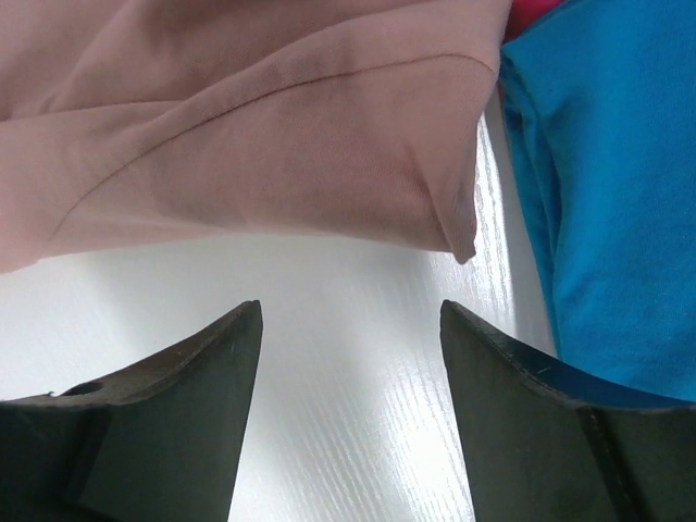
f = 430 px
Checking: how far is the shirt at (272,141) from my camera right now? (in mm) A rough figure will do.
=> 141 mm
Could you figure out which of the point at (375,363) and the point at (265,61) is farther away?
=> the point at (375,363)
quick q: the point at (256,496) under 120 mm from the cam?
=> no
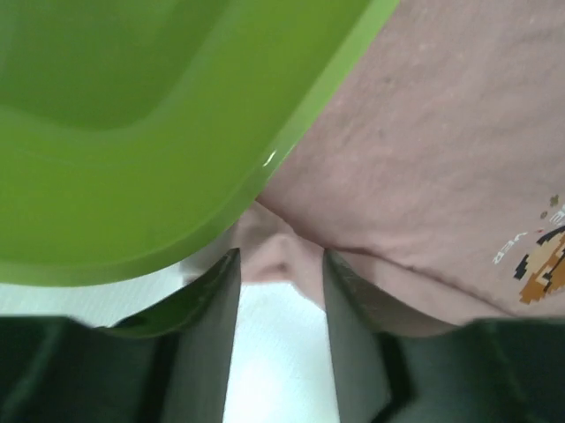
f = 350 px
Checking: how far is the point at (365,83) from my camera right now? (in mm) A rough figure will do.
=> 191 mm
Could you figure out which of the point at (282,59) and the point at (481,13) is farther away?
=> the point at (481,13)
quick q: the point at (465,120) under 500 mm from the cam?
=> yes
